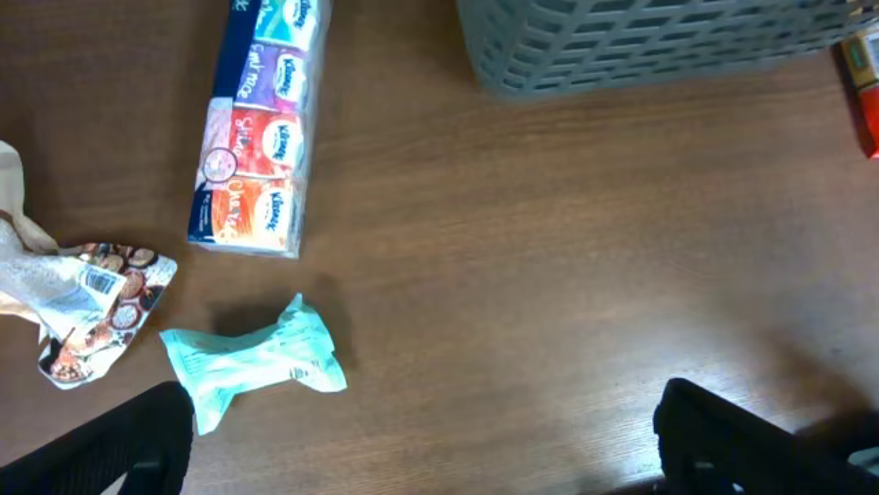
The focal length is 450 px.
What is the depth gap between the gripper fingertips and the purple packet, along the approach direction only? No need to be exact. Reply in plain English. 293 millimeters ahead.
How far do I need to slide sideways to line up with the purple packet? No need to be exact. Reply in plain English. It comes to 130 millimeters to the left.
